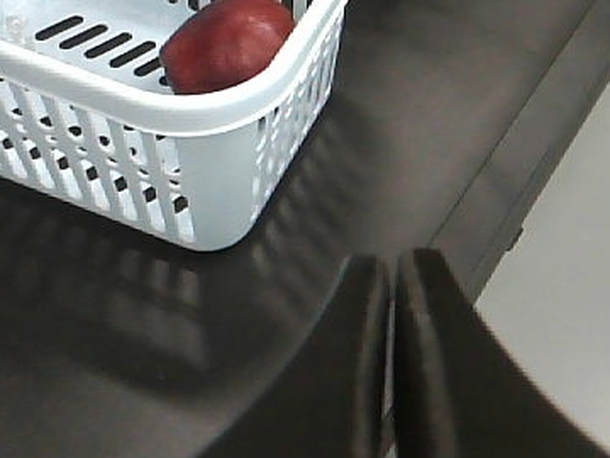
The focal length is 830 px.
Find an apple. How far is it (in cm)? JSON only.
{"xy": [234, 34], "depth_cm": 46.7}
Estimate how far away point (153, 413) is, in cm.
39.8
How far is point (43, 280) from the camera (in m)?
0.435
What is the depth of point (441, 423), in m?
0.076
